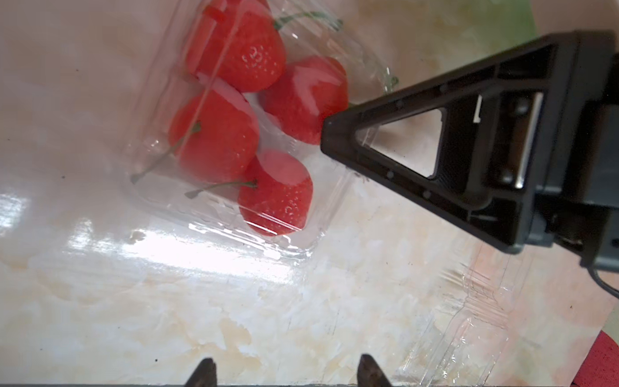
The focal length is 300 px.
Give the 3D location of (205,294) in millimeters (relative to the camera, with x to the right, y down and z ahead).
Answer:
(-62, 56, 169)

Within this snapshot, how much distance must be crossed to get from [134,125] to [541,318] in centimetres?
52.0

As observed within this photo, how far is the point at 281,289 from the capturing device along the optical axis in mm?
196

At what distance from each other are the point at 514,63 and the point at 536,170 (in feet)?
0.119

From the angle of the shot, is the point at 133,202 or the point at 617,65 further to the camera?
the point at 133,202

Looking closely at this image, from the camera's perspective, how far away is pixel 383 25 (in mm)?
185

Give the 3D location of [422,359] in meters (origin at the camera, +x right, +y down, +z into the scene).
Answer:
(0.111, 0.156, 0.306)

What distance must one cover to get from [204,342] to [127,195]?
9.8 centimetres

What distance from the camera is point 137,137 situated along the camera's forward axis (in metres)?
0.133

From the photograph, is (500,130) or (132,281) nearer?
(500,130)

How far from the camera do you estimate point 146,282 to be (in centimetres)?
15.0

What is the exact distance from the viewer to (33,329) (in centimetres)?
12.9

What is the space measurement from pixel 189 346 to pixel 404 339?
19.8 cm

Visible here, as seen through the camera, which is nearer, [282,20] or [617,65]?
[617,65]

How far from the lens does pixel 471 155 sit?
0.436 feet

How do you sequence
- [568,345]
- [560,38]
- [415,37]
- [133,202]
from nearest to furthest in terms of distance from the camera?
1. [560,38]
2. [133,202]
3. [415,37]
4. [568,345]

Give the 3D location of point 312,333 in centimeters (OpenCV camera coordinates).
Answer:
(0.1, 9.8, 22.1)

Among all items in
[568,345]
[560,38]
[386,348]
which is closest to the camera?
[560,38]

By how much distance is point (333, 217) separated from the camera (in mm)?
203

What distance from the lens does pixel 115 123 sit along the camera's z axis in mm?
127

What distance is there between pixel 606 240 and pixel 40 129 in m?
0.208

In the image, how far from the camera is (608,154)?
0.102m

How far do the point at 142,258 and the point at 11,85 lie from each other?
0.086 metres
